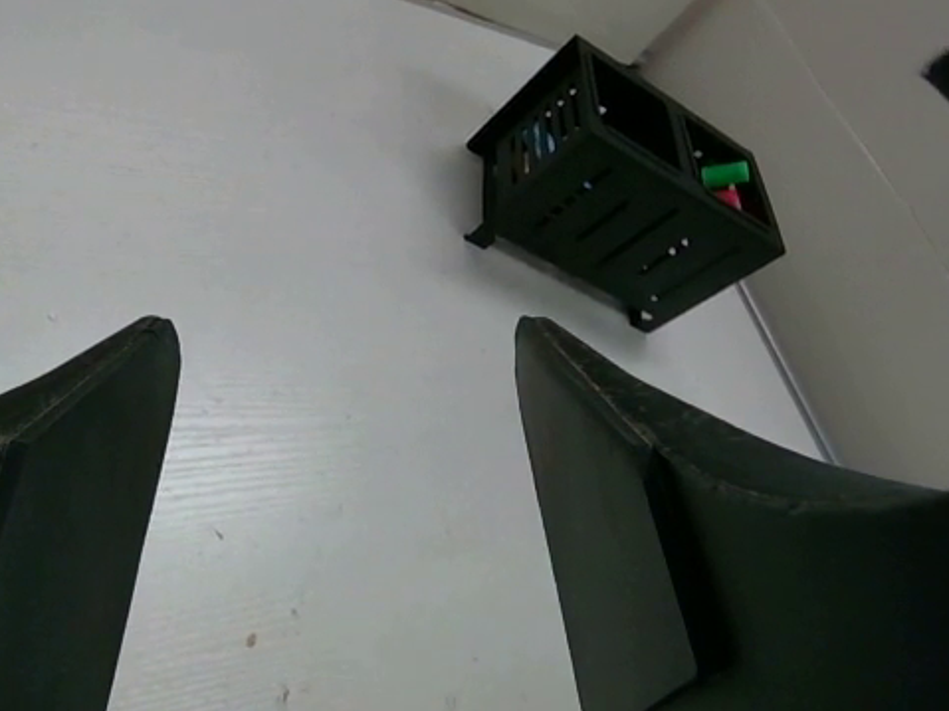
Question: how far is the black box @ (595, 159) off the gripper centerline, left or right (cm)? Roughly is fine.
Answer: About 15 centimeters to the right.

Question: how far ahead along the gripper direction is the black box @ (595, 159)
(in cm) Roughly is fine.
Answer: 27 centimeters or so.

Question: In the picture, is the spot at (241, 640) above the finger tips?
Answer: No.

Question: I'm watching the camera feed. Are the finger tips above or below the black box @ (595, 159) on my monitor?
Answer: The finger tips appear below the black box @ (595, 159) in the picture.

